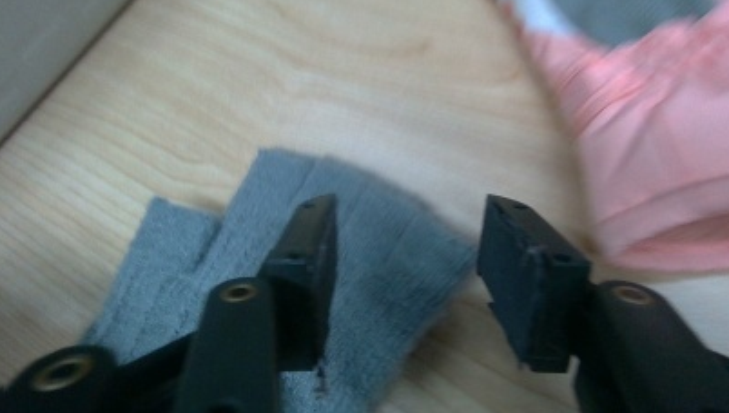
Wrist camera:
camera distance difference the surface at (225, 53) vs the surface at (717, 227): 3.9 in
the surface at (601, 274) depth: 4.9 in
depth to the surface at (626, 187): 4.0 in
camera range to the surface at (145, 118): 7.8 in
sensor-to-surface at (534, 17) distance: 5.7 in
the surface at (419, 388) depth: 4.9 in
